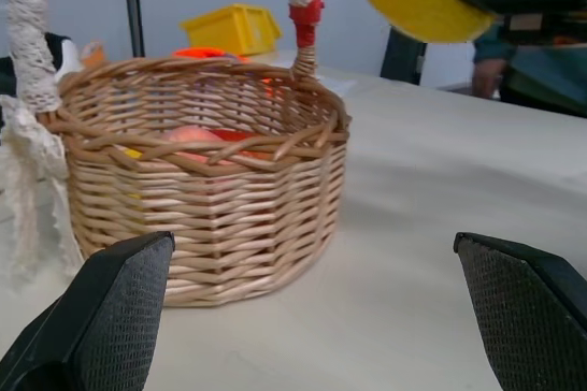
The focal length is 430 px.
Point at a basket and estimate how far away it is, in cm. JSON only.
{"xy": [214, 204], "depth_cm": 21.6}
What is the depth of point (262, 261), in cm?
24.4
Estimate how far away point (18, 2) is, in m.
0.195
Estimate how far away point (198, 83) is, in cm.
35.7
